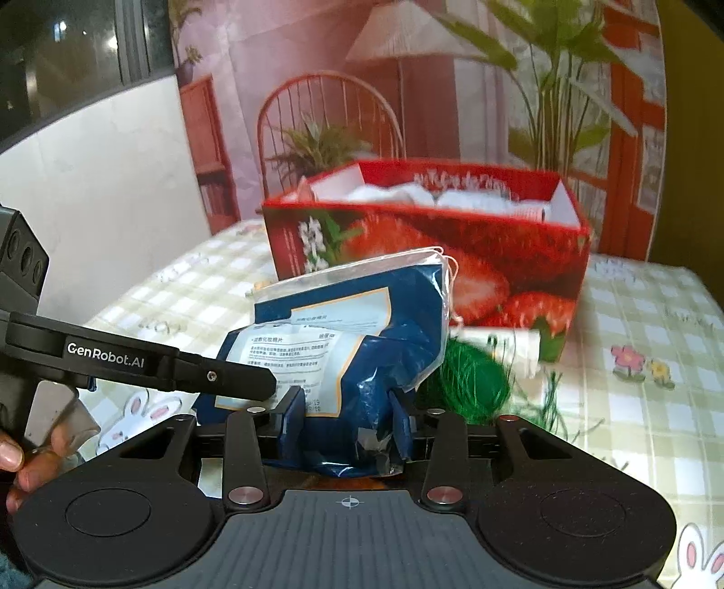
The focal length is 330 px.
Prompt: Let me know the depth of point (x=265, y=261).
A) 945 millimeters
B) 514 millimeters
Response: B) 514 millimeters

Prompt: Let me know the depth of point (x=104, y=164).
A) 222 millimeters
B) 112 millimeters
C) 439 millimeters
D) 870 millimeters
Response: D) 870 millimeters

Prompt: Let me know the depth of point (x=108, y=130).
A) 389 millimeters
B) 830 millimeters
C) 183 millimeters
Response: B) 830 millimeters

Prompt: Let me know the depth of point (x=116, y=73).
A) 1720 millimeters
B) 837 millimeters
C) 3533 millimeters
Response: B) 837 millimeters

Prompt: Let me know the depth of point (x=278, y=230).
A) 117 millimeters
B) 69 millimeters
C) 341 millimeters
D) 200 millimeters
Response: C) 341 millimeters

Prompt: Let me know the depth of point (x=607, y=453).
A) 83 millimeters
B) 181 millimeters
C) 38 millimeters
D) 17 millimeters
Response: B) 181 millimeters

